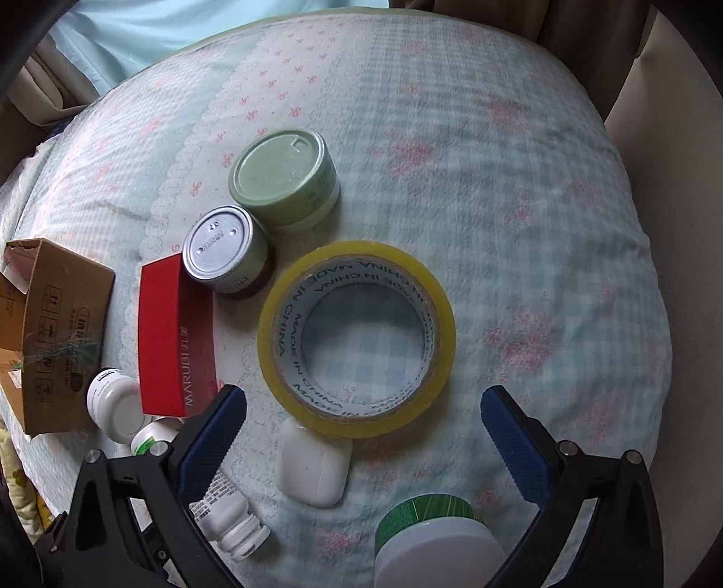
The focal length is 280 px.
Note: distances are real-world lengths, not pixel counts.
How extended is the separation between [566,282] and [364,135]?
197 mm

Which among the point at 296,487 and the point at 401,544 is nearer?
the point at 401,544

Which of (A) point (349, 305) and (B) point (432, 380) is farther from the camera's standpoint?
(A) point (349, 305)

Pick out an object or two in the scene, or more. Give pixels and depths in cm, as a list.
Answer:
- white lid [434, 533]: 9.7 cm
- tape roll [357, 335]: 17.0 cm
- checked bedspread [520, 225]: 17.3 cm
- earbud case [314, 466]: 14.5 cm

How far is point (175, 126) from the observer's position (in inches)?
9.08

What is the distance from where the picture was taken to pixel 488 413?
105 millimetres

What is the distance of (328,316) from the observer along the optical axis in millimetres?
174

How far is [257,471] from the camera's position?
0.16 meters

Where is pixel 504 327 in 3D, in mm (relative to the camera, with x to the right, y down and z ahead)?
(90, 11, 160)

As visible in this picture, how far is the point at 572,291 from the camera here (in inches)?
6.29

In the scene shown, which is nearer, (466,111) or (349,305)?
(349,305)

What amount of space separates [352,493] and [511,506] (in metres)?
0.11

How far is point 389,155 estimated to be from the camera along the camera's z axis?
0.632 ft

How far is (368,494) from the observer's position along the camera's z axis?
149mm

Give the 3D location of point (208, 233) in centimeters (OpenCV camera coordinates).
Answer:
(-10.0, -4.9, 15.5)

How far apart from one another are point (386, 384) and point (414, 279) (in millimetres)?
66

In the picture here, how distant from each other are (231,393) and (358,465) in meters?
0.10

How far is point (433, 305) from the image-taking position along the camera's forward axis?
13.2cm
